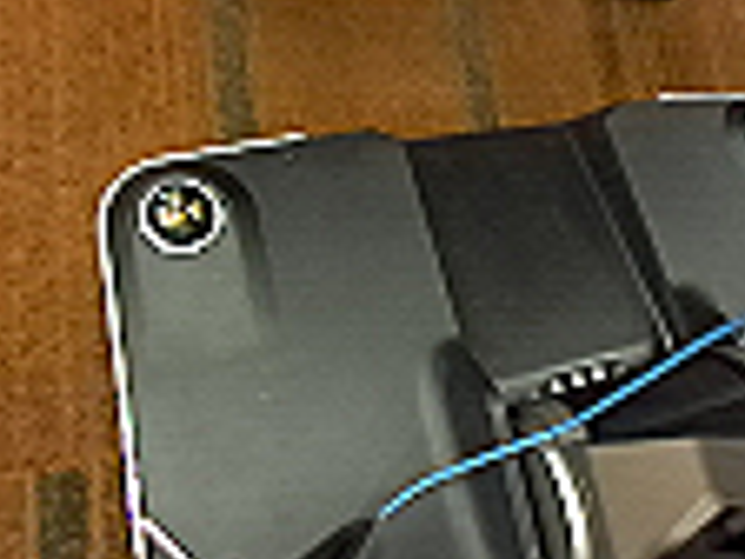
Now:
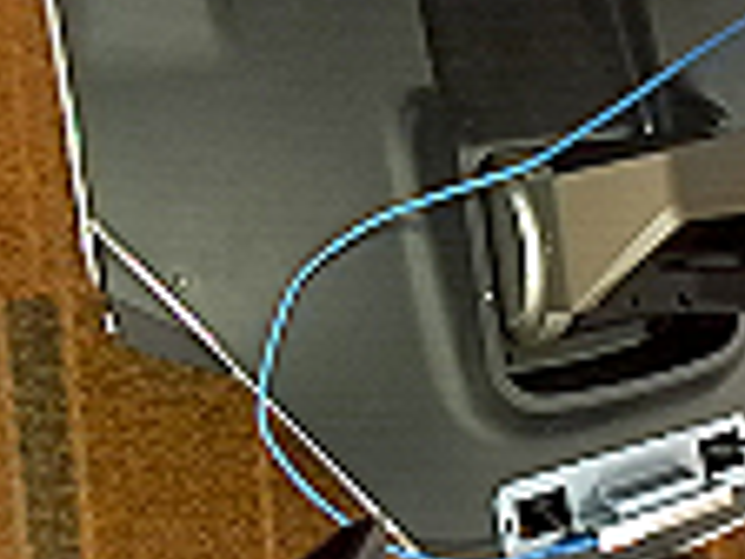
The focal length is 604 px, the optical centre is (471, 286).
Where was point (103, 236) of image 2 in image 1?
[154, 533]
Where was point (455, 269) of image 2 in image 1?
[499, 518]
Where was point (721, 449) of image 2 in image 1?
out of view
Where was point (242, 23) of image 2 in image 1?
[281, 305]
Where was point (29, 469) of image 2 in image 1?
out of view
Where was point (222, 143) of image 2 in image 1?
[266, 419]
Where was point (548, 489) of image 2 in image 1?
out of view
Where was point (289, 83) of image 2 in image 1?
[325, 352]
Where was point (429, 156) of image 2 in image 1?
[461, 404]
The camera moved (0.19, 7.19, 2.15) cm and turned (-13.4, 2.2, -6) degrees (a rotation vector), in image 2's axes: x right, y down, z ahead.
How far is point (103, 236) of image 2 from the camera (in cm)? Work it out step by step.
In image 1: (154, 533)
Lens distortion: small
With the camera's turn undone = (154, 533) rotated by (13.4, -2.2, 6) degrees = (127, 350)
Disparity in y = 350 − 236 = 114 px
Pixels from centre = 350 − 286 = 64 px
Depth = (focal length × move down − pixels from centre × move ahead) / disparity = (604 × 7.19 − 64 × 2.15) / 114 = (4342.76 − 137.6) / 114 = 4205.16 / 114 = 36.9 cm
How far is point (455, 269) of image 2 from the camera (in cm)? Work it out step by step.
In image 1: (499, 518)
Lens distortion: small
With the camera's turn undone = (499, 518) rotated by (13.4, -2.2, 6) degrees = (459, 367)
Disparity in y = 367 − 269 = 98 px
Pixels from centre = 367 − 286 = 81 px
Depth = (focal length × move down − pixels from centre × move ahead) / disparity = (604 × 7.19 − 81 × 2.15) / 98 = (4342.76 − 174.15) / 98 = 4168.61 / 98 = 42.5 cm
